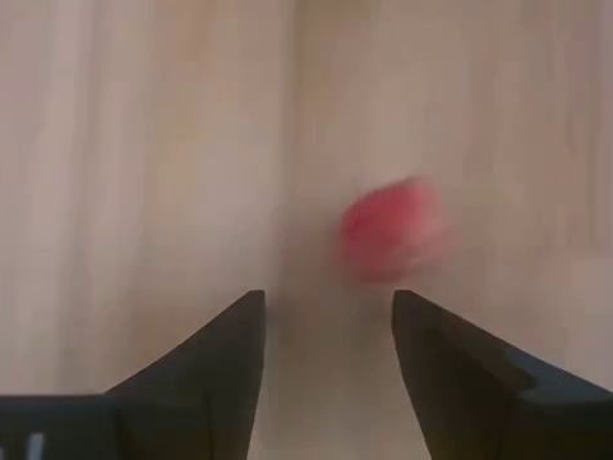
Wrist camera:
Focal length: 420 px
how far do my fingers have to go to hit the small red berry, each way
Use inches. Right by 0.7 in, up by 0.6 in, forward by 0.7 in.
